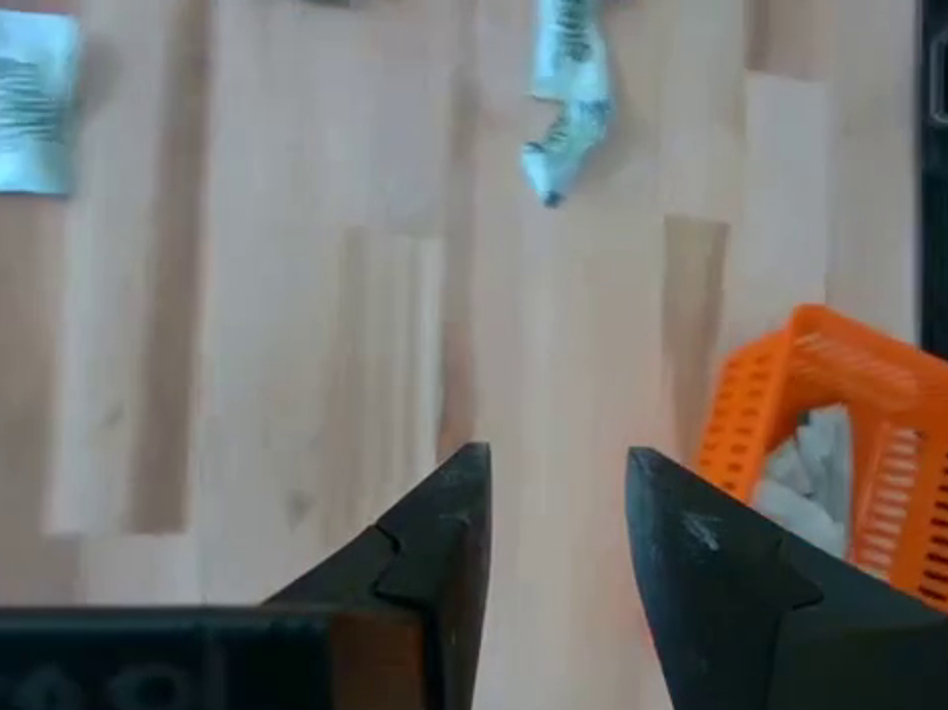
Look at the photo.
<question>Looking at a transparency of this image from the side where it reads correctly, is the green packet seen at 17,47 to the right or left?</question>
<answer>left</answer>
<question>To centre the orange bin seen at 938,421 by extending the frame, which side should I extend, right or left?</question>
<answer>right</answer>
